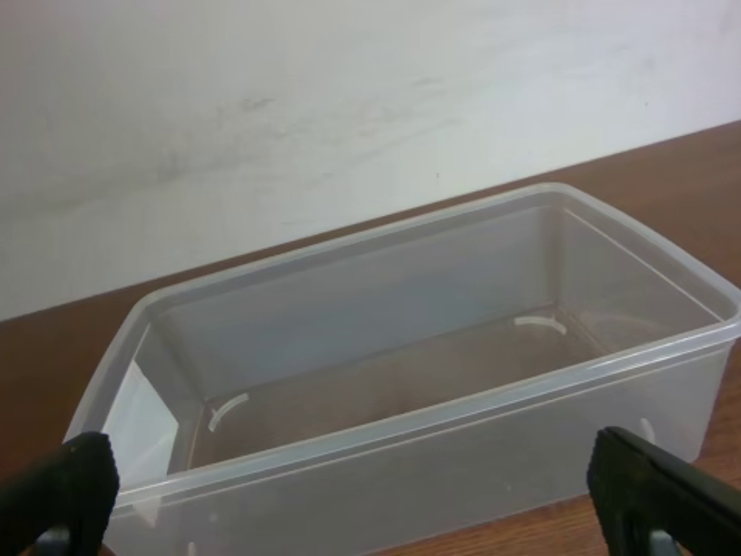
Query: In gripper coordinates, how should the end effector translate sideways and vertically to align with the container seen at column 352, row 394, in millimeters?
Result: It's 3mm to the left and 165mm down in the gripper's frame.
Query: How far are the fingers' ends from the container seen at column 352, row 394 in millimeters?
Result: Around 276mm, I'd say.
